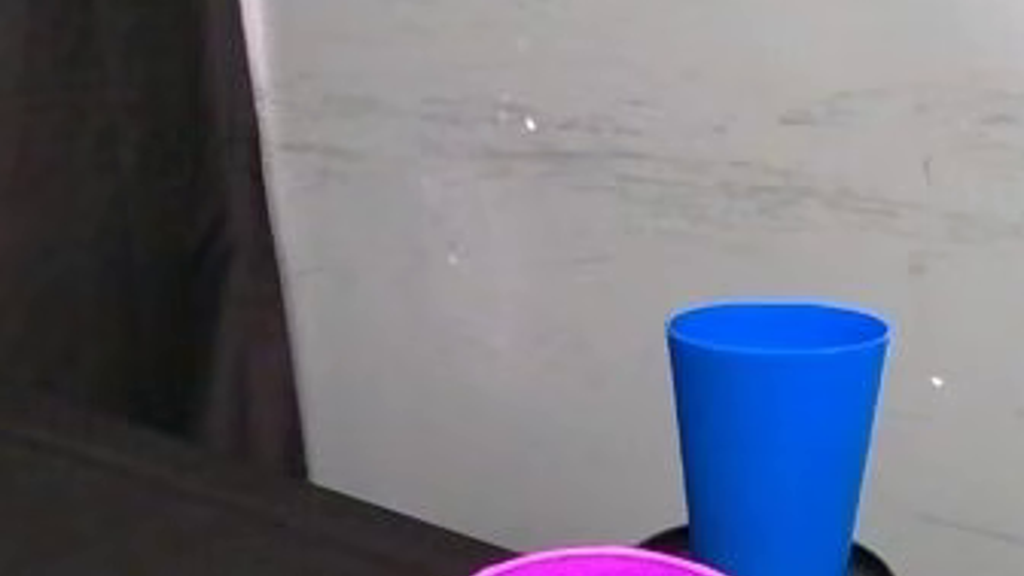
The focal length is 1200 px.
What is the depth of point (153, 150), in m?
1.007
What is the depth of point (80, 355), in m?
0.981
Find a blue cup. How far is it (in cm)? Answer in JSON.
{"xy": [778, 379], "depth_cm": 31.8}
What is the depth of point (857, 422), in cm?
32.8
